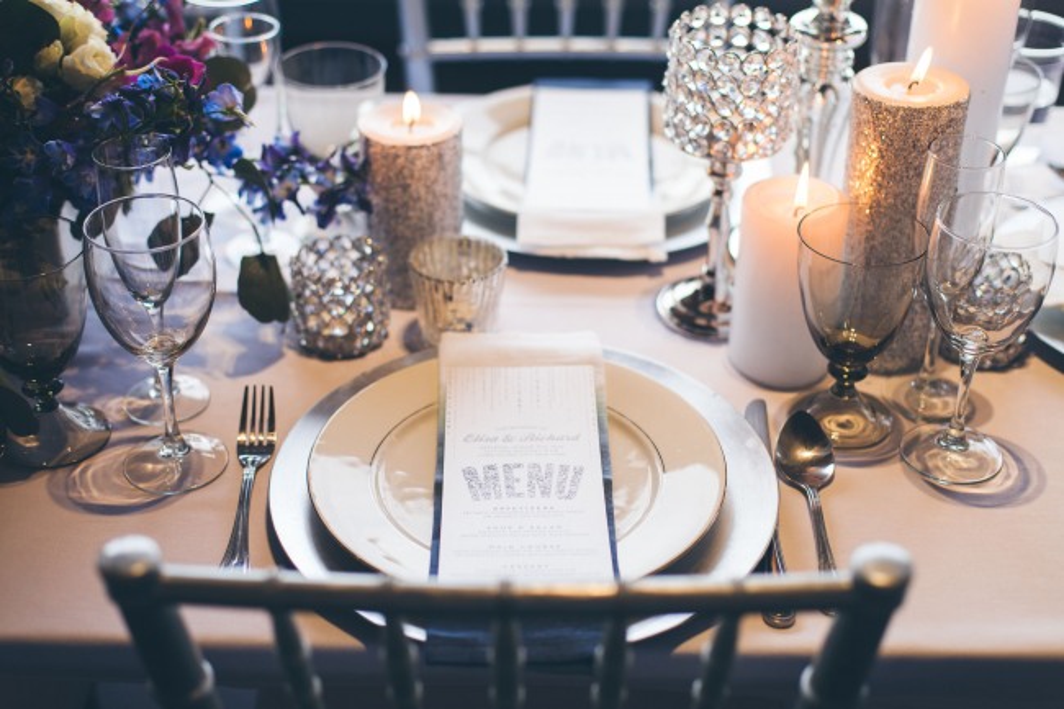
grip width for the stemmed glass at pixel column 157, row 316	0.2 feet
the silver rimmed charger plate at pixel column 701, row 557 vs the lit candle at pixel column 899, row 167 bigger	The silver rimmed charger plate
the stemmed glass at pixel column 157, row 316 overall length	0.7 feet
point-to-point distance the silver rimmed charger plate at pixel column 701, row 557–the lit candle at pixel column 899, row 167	1.0 feet
